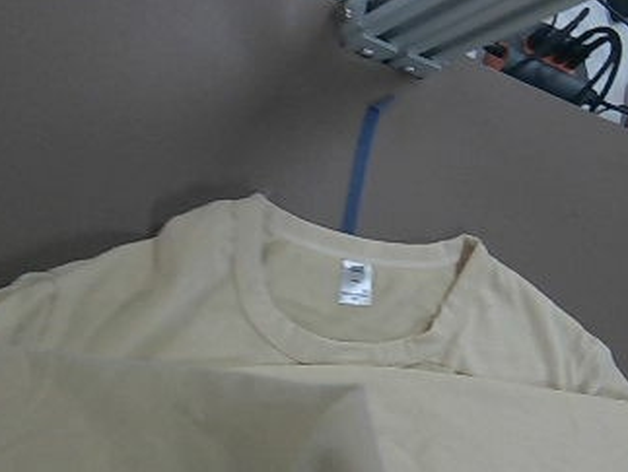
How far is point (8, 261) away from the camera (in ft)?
1.438

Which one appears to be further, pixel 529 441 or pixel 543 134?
pixel 543 134

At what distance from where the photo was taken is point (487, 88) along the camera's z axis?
0.612m

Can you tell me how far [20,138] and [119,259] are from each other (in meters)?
0.077

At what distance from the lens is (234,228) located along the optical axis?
0.498m

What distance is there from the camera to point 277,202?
1.700ft

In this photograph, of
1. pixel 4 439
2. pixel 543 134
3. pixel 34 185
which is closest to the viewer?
pixel 4 439

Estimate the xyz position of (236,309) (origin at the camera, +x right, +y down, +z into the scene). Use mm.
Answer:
(-43, 41, 495)

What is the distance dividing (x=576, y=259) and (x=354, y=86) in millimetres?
211

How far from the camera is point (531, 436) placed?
0.598 m

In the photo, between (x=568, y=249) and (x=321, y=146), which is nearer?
(x=321, y=146)

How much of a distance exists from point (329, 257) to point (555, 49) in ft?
1.064

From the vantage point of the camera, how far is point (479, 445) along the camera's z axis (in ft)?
1.886

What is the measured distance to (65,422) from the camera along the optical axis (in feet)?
1.314

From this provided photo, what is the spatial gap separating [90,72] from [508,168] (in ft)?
0.947

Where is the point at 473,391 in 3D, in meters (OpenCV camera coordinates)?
(0.102, 0.100, 0.576)

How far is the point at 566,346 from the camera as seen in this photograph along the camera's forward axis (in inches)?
24.50

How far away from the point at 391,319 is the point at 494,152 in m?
0.143

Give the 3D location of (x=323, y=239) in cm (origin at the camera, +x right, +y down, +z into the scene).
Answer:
(0.6, 0.2, 53.0)

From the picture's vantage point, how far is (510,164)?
2.020 ft

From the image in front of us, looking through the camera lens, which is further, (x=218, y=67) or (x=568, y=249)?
(x=568, y=249)

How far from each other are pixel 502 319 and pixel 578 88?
0.828 feet

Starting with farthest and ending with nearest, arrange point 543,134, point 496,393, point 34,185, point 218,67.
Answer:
1. point 543,134
2. point 496,393
3. point 218,67
4. point 34,185
